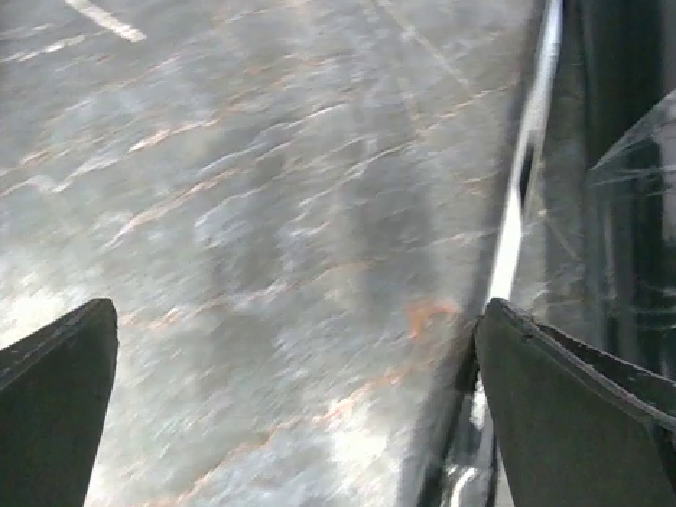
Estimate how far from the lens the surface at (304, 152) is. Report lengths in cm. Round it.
That's 21 centimeters.
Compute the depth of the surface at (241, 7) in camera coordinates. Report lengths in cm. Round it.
It's about 21 centimeters away.
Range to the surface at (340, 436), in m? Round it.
Roughly 0.22 meters.
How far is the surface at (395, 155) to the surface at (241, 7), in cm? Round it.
Straight line: 7 centimeters.
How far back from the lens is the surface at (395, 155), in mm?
The camera is 214 millimeters from the surface at (395, 155).
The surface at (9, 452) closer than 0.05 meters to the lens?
No
